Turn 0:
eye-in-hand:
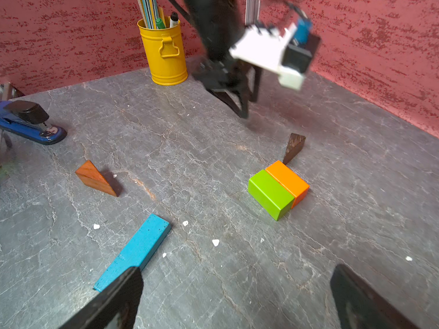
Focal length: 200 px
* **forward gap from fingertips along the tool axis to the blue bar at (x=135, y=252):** 9.8 centimetres
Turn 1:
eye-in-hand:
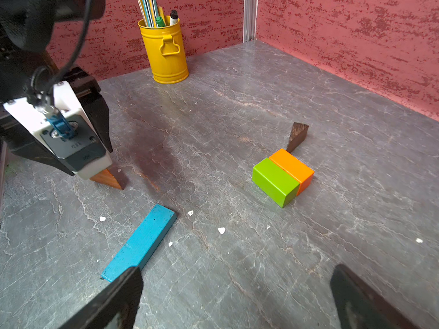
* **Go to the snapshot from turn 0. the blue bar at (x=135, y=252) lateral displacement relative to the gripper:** Left 11.5 centimetres
